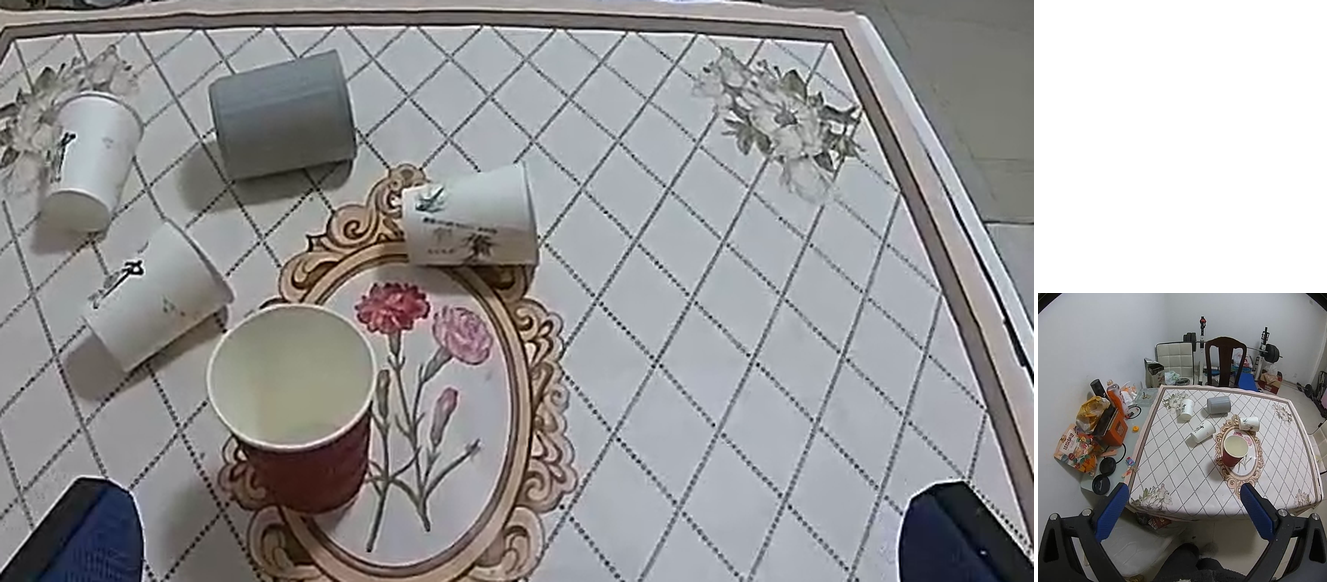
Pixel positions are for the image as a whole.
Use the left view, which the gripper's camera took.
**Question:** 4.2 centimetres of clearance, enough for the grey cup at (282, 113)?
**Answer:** Nope

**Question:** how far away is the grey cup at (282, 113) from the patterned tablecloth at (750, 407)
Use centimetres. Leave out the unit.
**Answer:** 38.0

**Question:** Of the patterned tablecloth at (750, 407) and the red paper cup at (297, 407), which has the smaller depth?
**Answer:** red paper cup

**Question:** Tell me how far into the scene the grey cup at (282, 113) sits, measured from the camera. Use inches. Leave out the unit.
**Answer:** 25.0

